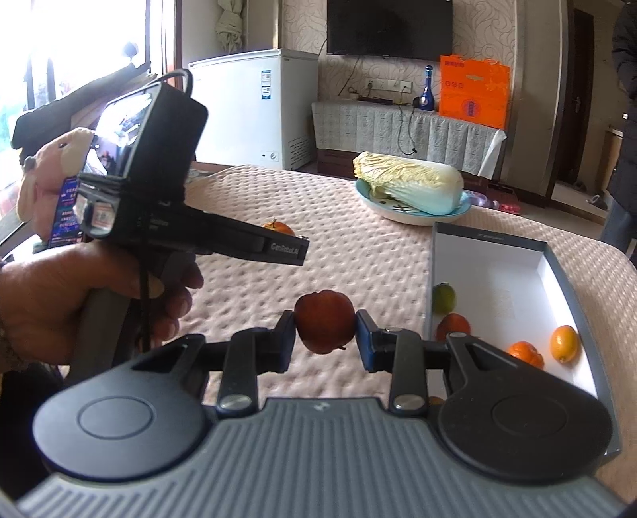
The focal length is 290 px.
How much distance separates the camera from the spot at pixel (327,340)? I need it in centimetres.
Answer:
Roughly 11.9 cm from the viewpoint.
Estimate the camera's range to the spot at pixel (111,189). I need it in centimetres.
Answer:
The spot at pixel (111,189) sits about 10.3 cm away.
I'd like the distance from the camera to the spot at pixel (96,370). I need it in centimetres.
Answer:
11.8 cm, roughly.
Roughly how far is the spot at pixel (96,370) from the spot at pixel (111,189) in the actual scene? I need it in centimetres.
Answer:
I get 10.2 cm.
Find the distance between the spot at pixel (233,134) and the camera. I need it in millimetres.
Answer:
About 1917 mm.
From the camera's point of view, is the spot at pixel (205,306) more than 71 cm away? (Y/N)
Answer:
N
